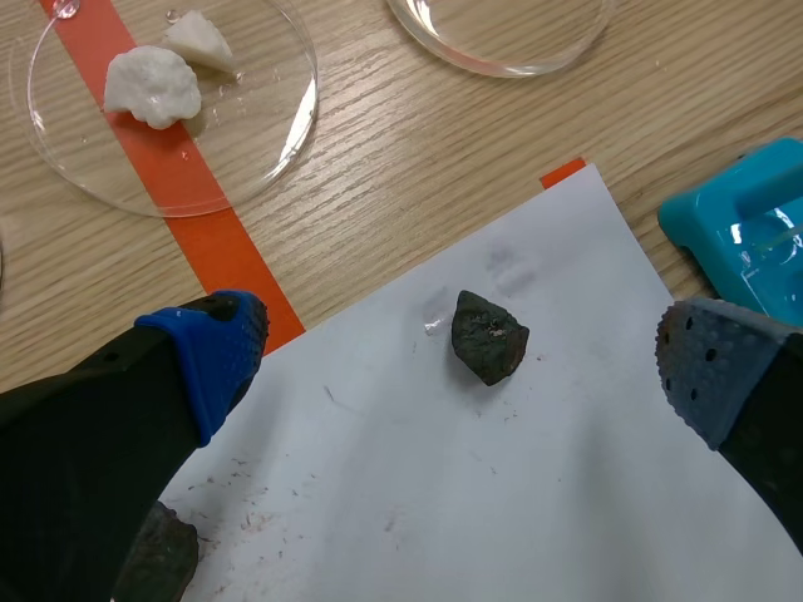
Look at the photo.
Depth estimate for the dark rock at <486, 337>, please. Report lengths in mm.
144

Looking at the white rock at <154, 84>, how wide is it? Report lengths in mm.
26

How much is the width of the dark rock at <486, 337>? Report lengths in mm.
24

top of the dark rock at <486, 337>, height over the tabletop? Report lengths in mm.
17

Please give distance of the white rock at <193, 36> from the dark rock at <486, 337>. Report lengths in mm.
129

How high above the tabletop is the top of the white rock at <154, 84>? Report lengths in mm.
15

